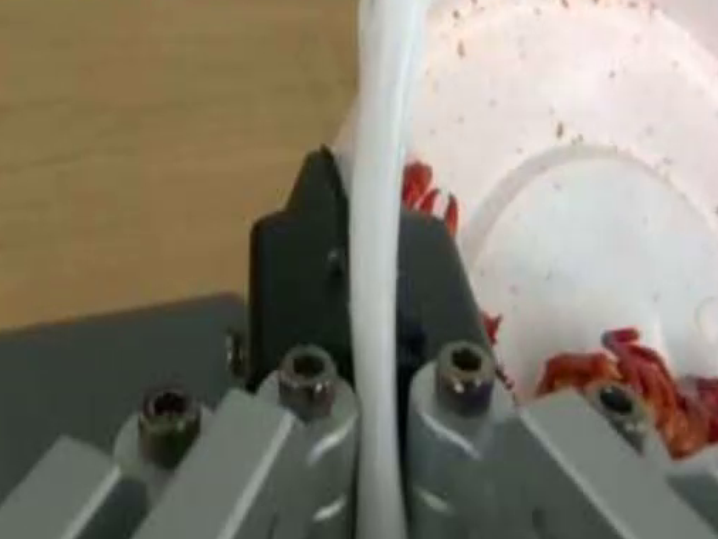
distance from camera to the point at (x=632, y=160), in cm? Approximately 22.1 centimetres.
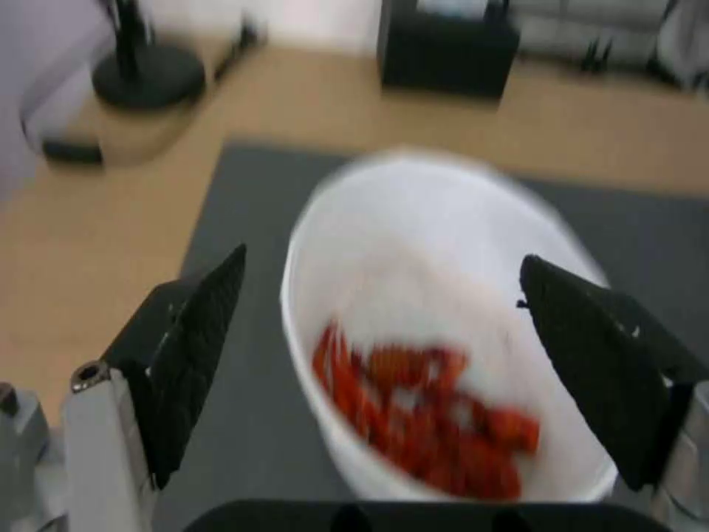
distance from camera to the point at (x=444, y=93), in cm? Approximately 61.9 centimetres.
